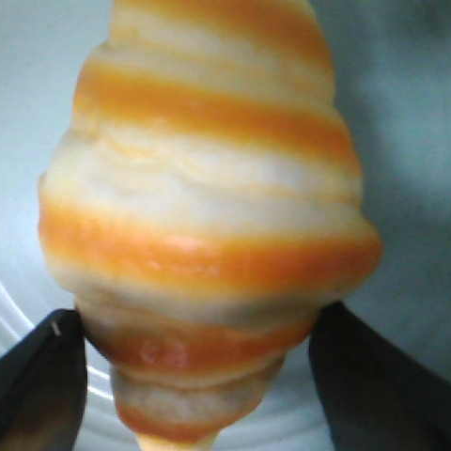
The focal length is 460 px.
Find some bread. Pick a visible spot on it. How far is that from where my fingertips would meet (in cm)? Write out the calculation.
Where the fingertips would meet: at (198, 341), depth ≈ 11.7 cm
Bread: at (203, 225), depth ≈ 8.3 cm
Ahead = object depth − fingertip depth = 8.3 − 11.7 = -3.4 cm
Right of the fingertips ≈ 0.0 cm
Down from the fingertips ≈ -3.0 cm
Total distance = √(ahead² + right² + down²) = √((-3.4)² + 0.0² + (-3.0)²) = 4.5 cm
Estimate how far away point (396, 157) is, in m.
0.128
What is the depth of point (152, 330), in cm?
9.4
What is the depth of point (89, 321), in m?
0.104
